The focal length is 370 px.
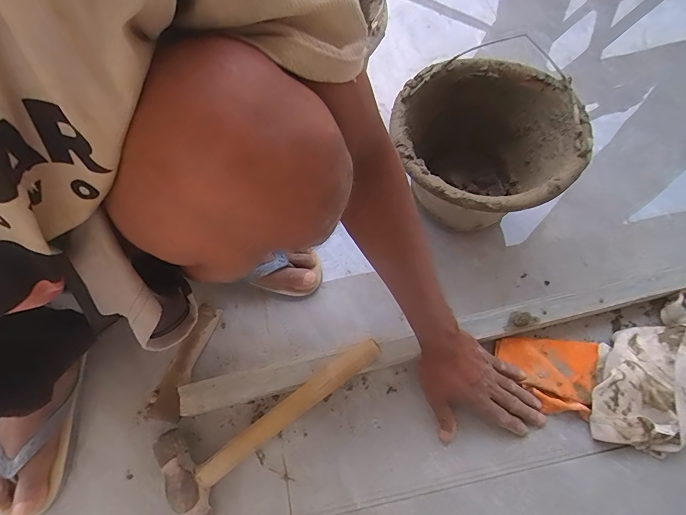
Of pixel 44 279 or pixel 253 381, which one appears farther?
pixel 253 381

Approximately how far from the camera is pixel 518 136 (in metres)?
0.588

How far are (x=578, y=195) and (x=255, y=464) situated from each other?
0.658 metres

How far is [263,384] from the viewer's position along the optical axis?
48.6 cm

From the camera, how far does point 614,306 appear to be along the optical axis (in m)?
0.525

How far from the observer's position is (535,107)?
550 millimetres

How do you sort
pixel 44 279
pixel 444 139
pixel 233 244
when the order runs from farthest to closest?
pixel 444 139, pixel 44 279, pixel 233 244

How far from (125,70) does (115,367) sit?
0.495 metres

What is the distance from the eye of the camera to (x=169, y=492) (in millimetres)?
436

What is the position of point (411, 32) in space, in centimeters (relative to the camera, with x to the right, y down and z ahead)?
(16.3, -53.6, 88.8)

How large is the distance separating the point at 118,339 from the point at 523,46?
39.76 inches

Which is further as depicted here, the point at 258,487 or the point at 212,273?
the point at 258,487

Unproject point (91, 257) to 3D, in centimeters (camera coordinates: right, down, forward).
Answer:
(-16.8, 0.0, 24.9)

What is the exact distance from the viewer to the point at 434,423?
1.601 ft

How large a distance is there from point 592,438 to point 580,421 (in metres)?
0.021

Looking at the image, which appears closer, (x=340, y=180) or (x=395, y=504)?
(x=340, y=180)

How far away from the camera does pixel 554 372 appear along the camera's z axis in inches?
19.71

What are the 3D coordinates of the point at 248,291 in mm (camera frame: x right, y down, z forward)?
(-148, 53, 584)

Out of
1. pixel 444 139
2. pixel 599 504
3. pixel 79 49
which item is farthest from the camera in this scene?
pixel 444 139

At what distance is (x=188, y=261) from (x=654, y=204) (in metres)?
0.716

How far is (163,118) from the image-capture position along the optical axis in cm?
16.6

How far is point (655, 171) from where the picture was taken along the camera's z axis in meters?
0.632

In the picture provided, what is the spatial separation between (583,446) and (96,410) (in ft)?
2.107
